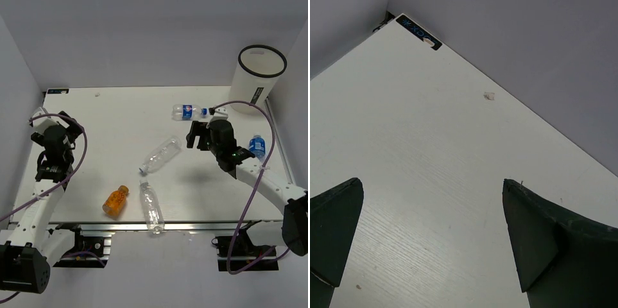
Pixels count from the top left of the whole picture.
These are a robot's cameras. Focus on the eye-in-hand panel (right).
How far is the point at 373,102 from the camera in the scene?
1.396 feet

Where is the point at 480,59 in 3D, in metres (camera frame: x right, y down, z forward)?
(0.036, -0.211, 0.573)

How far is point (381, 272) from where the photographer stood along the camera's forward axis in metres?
0.32

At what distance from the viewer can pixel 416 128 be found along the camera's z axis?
0.44m

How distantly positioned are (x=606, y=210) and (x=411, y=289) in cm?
46.0

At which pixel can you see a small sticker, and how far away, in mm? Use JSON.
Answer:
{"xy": [418, 32], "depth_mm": 552}

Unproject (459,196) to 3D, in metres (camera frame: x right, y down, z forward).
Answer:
(-0.009, 0.071, 0.425)

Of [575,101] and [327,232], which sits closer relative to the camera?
[327,232]

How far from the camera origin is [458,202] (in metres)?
0.42

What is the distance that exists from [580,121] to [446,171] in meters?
0.34

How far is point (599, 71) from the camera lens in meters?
0.50

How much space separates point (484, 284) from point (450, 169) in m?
0.19

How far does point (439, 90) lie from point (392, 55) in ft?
0.38

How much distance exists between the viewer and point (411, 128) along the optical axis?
43.9 centimetres

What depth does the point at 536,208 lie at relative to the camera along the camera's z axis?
3.91 inches

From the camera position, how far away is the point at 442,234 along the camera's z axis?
0.38 m

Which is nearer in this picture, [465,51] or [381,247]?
[381,247]

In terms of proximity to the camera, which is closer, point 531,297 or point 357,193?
point 531,297
